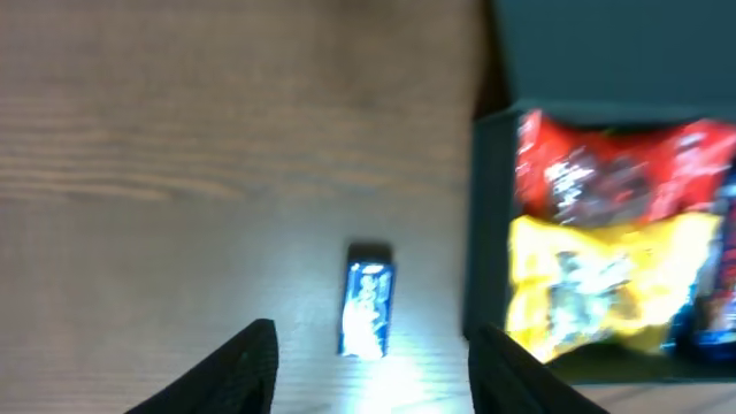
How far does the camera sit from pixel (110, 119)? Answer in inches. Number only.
11.1
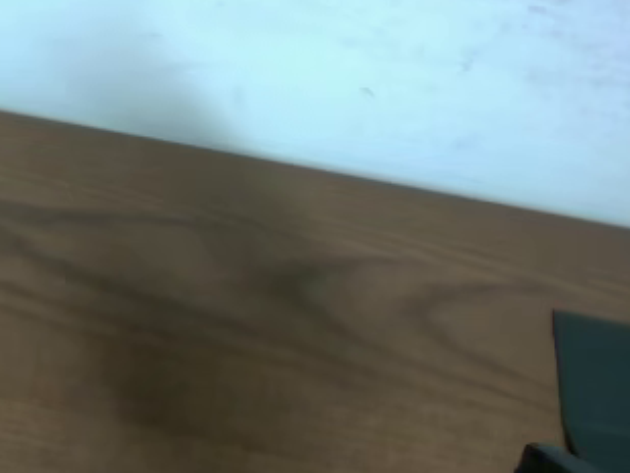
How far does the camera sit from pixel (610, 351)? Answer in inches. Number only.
18.3
